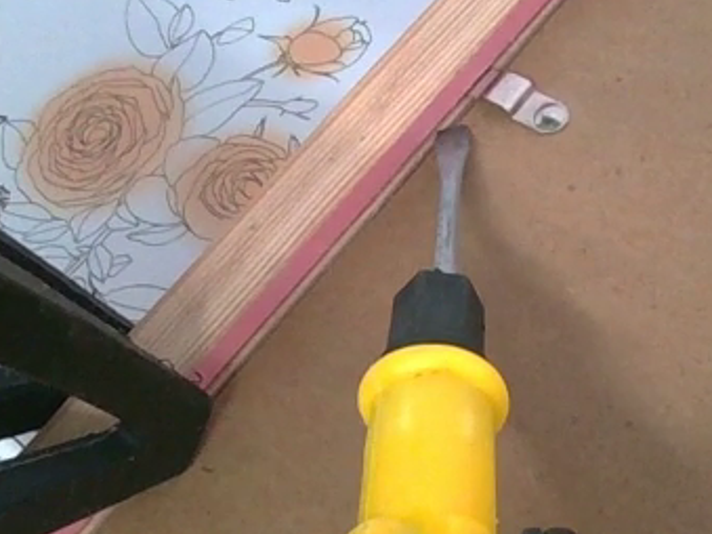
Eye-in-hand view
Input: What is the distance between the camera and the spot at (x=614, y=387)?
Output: Roughly 140 mm.
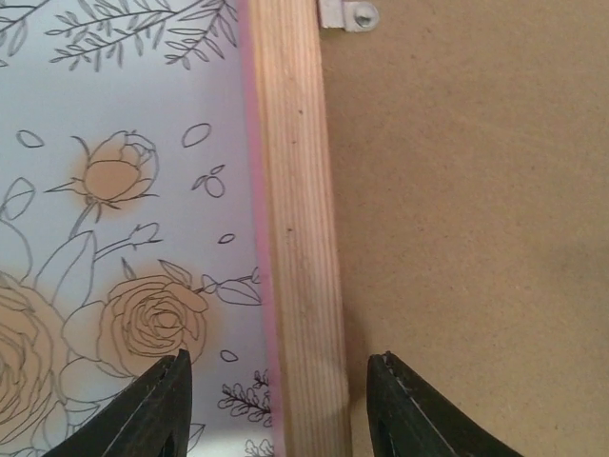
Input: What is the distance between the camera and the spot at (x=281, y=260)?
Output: Roughly 94 mm.
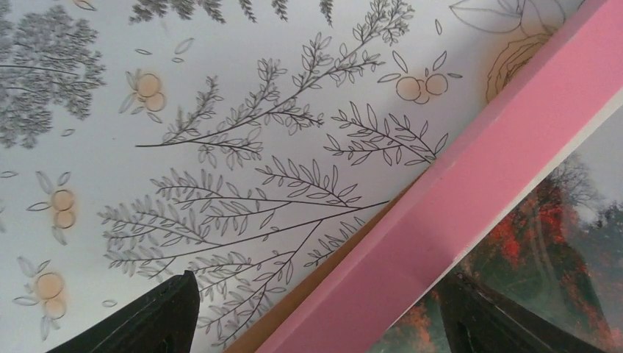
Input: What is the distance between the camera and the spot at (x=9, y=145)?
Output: Roughly 136 mm.
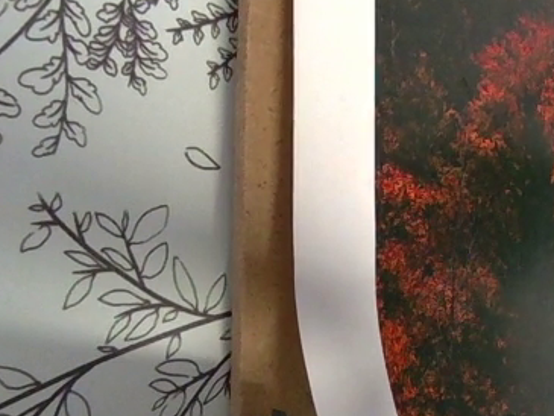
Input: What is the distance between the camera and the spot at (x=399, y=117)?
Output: Roughly 109 mm.
